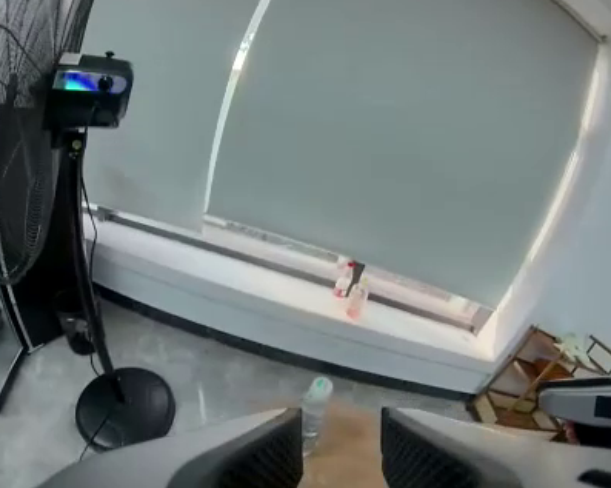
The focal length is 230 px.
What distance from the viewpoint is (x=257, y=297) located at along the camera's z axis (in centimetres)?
116.7

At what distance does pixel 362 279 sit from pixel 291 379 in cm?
69.5

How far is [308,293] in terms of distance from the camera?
131.5cm

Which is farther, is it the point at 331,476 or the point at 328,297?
the point at 328,297

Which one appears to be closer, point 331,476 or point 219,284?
point 331,476

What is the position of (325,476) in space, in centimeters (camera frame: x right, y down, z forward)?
(2.1, 48.3, 34.2)

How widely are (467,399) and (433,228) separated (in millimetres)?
1244

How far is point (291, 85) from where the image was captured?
1.098m

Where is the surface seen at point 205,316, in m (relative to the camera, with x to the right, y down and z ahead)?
(-0.575, 0.386, 1.259)

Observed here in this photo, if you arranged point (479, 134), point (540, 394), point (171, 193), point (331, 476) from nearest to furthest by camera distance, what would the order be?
point (540, 394) → point (331, 476) → point (479, 134) → point (171, 193)

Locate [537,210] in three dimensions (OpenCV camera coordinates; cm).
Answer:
(131.7, -27.9, 98.6)

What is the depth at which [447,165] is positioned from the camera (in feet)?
3.450

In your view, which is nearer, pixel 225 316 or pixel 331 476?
pixel 331 476

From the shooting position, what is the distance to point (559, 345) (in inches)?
32.88

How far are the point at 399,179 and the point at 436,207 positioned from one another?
243 millimetres

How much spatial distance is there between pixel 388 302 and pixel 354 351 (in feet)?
1.436

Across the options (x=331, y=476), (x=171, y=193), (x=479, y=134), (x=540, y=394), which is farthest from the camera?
(x=171, y=193)

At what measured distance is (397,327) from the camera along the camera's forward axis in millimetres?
1201

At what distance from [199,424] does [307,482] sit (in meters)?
0.703

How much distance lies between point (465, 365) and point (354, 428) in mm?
1097

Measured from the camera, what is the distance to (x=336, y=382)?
1.167 meters

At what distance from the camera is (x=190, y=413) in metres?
0.825

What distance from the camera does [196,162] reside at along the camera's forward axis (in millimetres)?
1290
